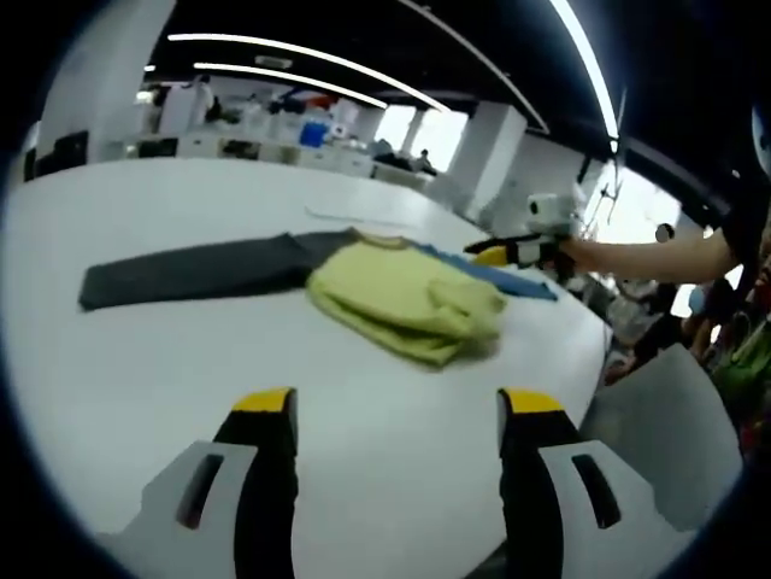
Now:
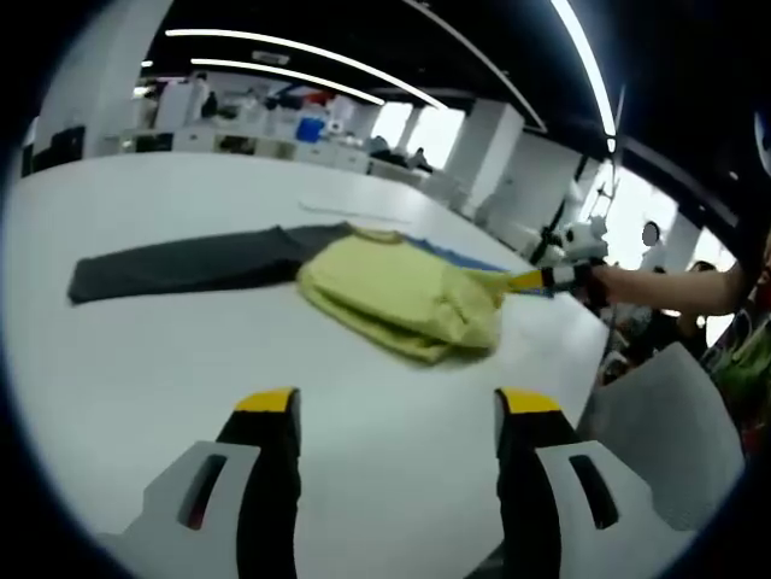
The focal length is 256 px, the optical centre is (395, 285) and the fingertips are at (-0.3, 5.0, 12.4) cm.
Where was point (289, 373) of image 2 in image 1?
[295, 376]
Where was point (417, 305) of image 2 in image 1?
[423, 309]
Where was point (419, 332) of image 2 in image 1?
[425, 335]
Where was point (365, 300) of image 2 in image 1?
[373, 305]
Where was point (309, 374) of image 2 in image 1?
[314, 378]
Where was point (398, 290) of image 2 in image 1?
[405, 295]
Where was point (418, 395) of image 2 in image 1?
[426, 397]
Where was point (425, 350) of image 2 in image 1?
[433, 353]
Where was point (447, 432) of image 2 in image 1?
[454, 432]
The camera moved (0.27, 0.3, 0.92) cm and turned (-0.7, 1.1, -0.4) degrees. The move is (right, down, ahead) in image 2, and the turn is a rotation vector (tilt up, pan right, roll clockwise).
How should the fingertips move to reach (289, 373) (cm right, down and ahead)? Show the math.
Match in image 1: (295, 376)
Lens distortion: small
With the camera's turn undone = (295, 376) rotated by (0.7, -1.1, 0.4) degrees = (289, 372)
Shift in y = 372 − 373 = -1 px, too small to triangulate
Depth by eye ≈ 17.9 cm
Right of the camera ≈ -8.2 cm
Down from the camera ≈ 6.9 cm
From the fingertips = (right, down, depth) − fingertips = (-8.2, 6.9, 17.9) − (-0.3, 5.0, 12.4) = (-7.9, 1.9, 5.5) cm
Would closing now pinch that exact spot? no
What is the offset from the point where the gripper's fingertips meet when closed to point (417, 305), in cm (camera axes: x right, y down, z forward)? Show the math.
Match in image 1: (423, 309)
Lens distortion: small
With the camera's turn undone = (423, 309) rotated by (0.7, -1.1, 0.4) degrees = (418, 306)
Shift in x = 418 − 417 = 1 px, too small to triangulate
Depth by eye ≈ 31.0 cm
Right of the camera = (x − centre x) × depth ÷ focal length = (417 − 395) × 31.0 ÷ 256 = 2.7 cm
Down from the camera = (y − centre y) × depth ÷ focal length = (305 − 285) × 31.0 ÷ 256 = 2.4 cm
From the fingertips = (right, down, depth) − fingertips = (2.7, 2.4, 31.0) − (-0.3, 5.0, 12.4) = (3.0, -2.6, 18.6) cm
Would closing now pinch that exact spot? no
